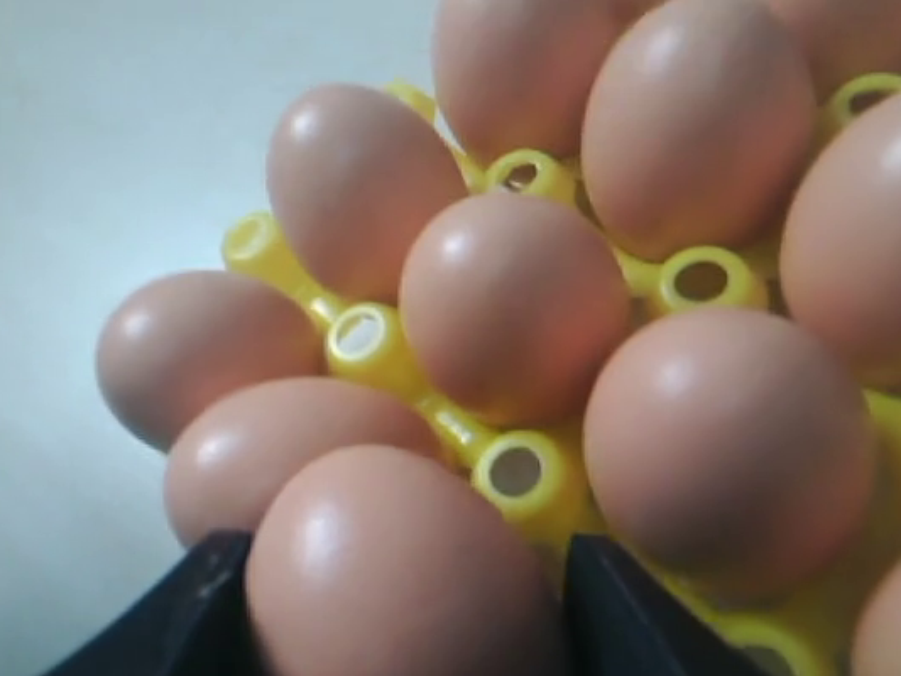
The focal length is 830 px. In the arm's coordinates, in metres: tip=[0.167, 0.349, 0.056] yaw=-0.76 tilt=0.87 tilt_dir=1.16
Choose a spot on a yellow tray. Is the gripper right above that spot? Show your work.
Yellow tray: pixel (518, 472)
Spot straight below the gripper: (414, 592)
Error right in the image ≈ 0.011 m
Error up in the image ≈ 0.025 m
Image right, in the arm's axes = (cos(yaw), sin(yaw)) = (cos(-0.76), sin(-0.76)) = (0.725, -0.689)
Image up, in the arm's axes = (-sin(yaw), cos(yaw)) = (0.689, 0.725)
Move = error right · image right + error up · image up = 0.011 · (0.725, -0.689) + 0.025 · (0.689, 0.725) = (0.025, 0.011) m
Goal = tip + move = (0.167, 0.349) + (0.025, 0.011) = (0.192, 0.360) m
Distance to move = √(0.025² + 0.011²) = 0.027 m
Lined up (within 0.02 m)? 0.027 ≥ 0.02, so no
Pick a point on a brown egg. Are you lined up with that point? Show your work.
Brown egg: pixel (406, 634)
Spot straight below the gripper: (414, 592)
Error right in the image ≈ 0.010 m
Error up in the image ≈ -0.010 m
Image right, in the arm's axes = (cos(yaw), sin(yaw)) = (cos(-0.76), sin(-0.76)) = (0.725, -0.689)
Image up, in the arm's axes = (-sin(yaw), cos(yaw)) = (0.689, 0.725)
Move = error right · image right + error up · image up = 0.010 · (0.725, -0.689) + (-0.010) · (0.689, 0.725) = (0.000, -0.014) m
Goal = tip + move = (0.167, 0.349) + (0.000, -0.014) = (0.167, 0.335) m
Distance to move = √(0.000² + (-0.014)²) = 0.014 m
Lined up (within 0.02 m)? 0.014 < 0.02, so yes
